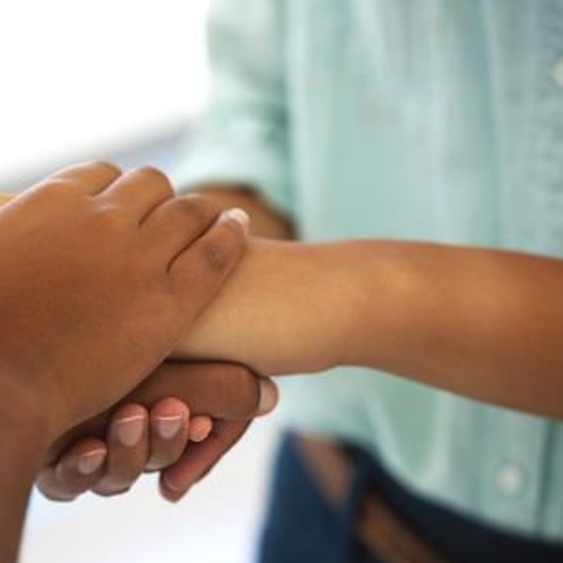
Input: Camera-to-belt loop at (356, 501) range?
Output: 123cm
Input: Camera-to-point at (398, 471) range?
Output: 121cm
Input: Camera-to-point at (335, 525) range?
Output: 124cm
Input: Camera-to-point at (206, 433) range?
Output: 107cm
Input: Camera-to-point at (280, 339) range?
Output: 106cm
